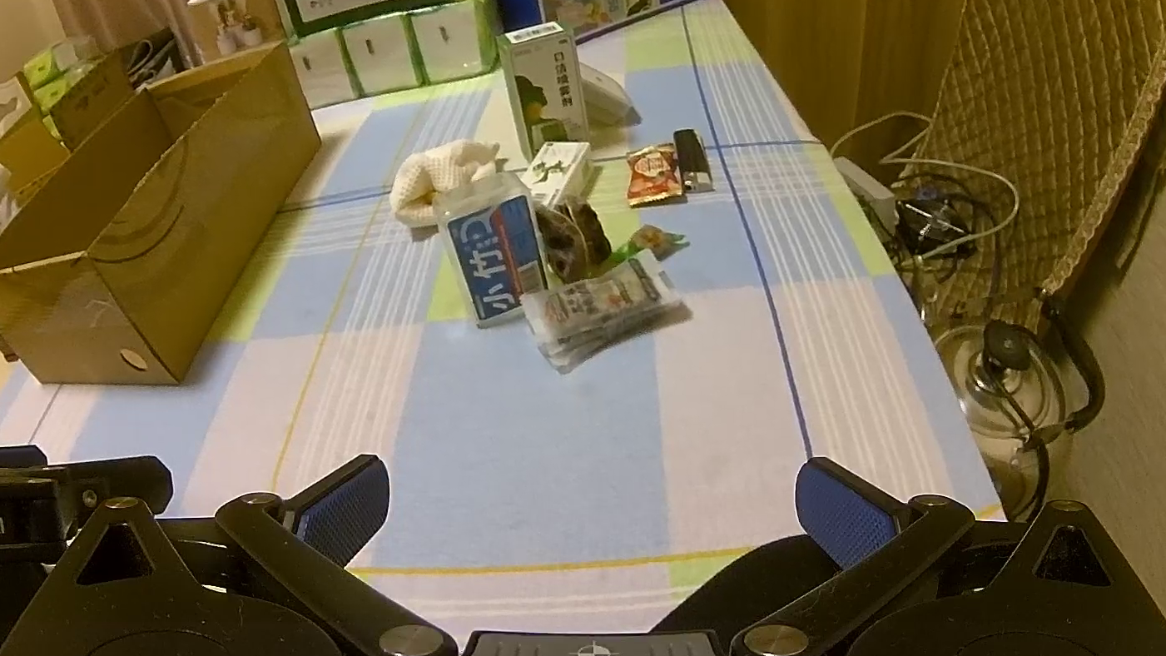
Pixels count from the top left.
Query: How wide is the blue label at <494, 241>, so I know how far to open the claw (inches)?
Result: Close to 1.9 in.
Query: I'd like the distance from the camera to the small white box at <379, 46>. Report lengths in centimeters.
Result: About 64.9 cm.
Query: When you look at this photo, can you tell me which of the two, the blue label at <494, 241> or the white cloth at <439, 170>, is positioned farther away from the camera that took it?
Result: That would be the white cloth.
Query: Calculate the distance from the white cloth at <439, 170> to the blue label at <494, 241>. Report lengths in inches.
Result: Close to 5.3 in.
